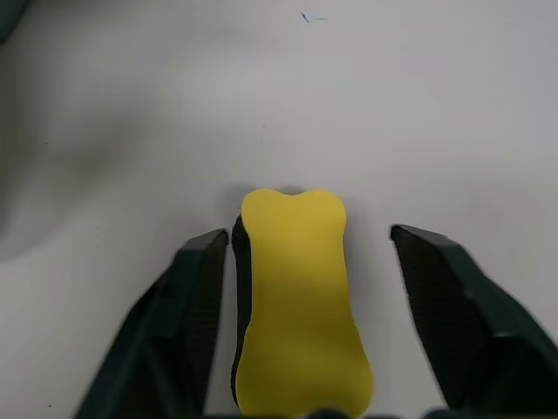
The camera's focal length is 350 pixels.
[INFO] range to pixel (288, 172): 14.6 cm
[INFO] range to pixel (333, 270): 11.0 cm
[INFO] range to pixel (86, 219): 12.4 cm
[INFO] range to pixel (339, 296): 10.5 cm
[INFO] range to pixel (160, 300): 6.5 cm
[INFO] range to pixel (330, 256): 11.3 cm
